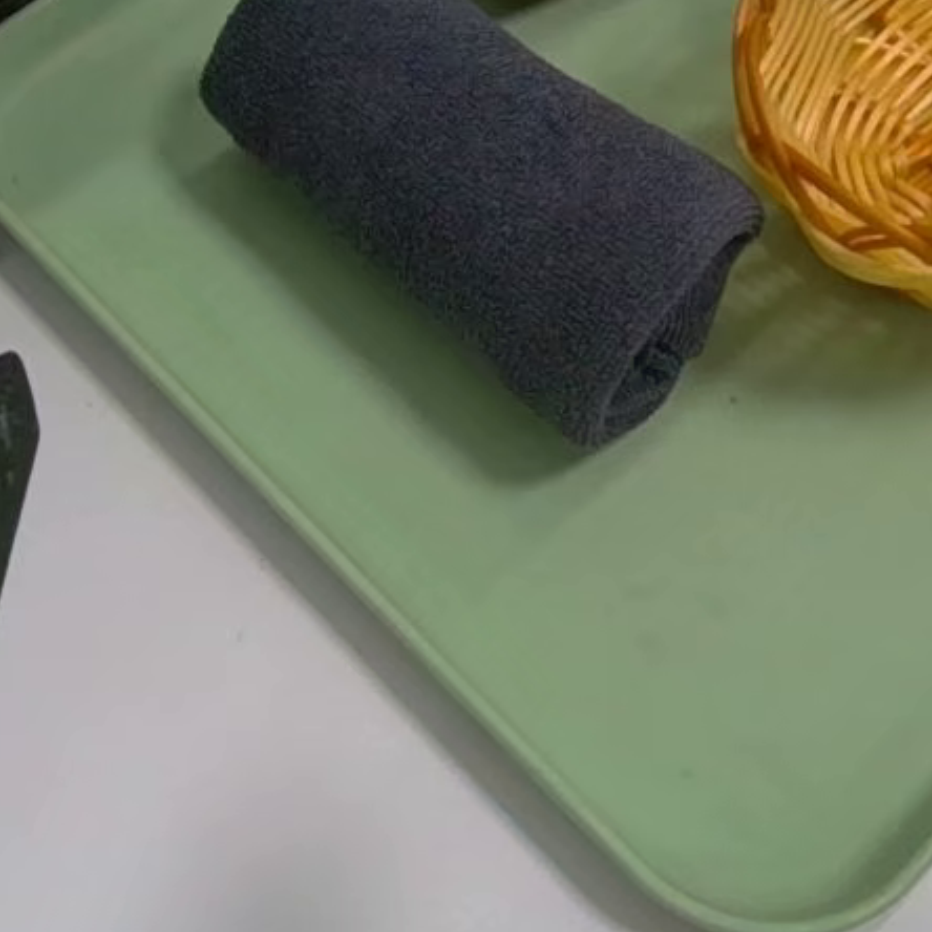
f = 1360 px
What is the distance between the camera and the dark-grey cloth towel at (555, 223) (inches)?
9.8 inches

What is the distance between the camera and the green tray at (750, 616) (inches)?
10.4 inches

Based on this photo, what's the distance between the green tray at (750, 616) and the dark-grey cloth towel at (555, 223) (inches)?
3.4 inches

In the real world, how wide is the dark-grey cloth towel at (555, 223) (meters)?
0.051 meters

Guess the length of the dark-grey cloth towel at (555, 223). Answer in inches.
4.7 inches

